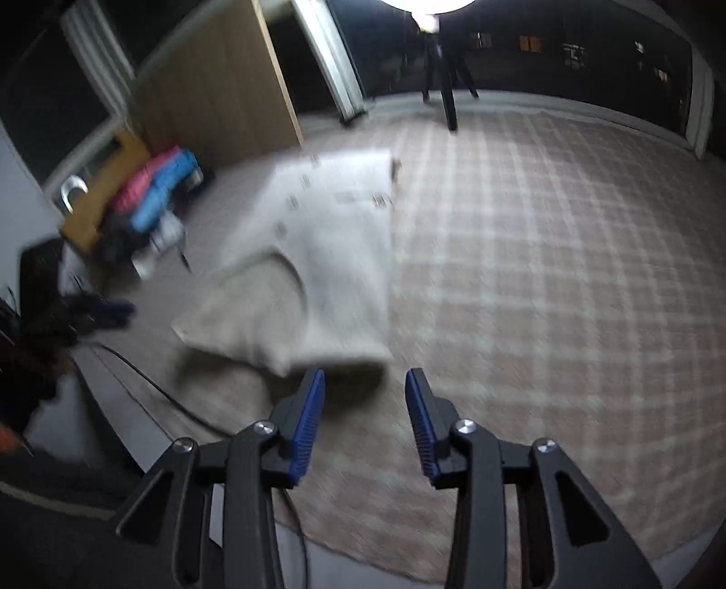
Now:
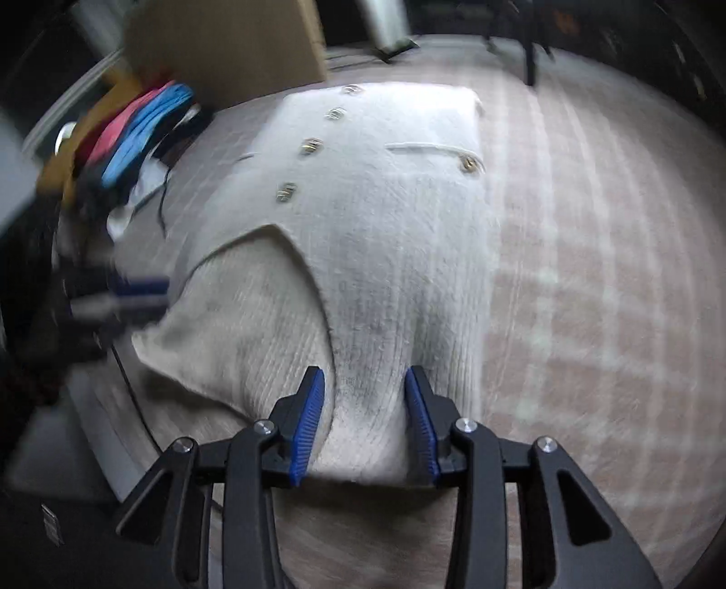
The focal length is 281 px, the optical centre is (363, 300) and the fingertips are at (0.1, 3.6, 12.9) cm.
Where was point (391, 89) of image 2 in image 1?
[340, 156]
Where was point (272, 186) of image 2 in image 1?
[268, 227]
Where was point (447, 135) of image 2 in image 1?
[368, 185]
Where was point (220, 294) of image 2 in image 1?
[243, 292]
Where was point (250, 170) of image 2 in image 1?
[251, 219]
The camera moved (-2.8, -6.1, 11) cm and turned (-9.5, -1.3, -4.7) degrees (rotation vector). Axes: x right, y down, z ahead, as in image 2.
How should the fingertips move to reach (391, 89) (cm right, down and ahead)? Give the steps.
Same point in image 1: (340, 156)
Lens distortion: too large to triangulate
Depth by eye ≈ 19.2 cm
Right of the camera ≈ 2.5 cm
Down from the camera ≈ -18.3 cm
From the fingertips = (right, down, depth) − fingertips = (2.5, -18.3, 19.2) − (0.1, 3.6, 12.9) = (2.4, -21.9, 6.3) cm
Between the fingers? no
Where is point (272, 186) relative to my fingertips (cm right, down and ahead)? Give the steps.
Same point in image 1: (268, 227)
Lens distortion: too large to triangulate
Depth by eye ≈ 18.0 cm
Right of the camera ≈ -6.5 cm
Down from the camera ≈ -8.1 cm
From the fingertips = (right, down, depth) − fingertips = (-6.5, -8.1, 18.0) − (0.1, 3.6, 12.9) = (-6.6, -11.7, 5.1) cm
Between the fingers? no
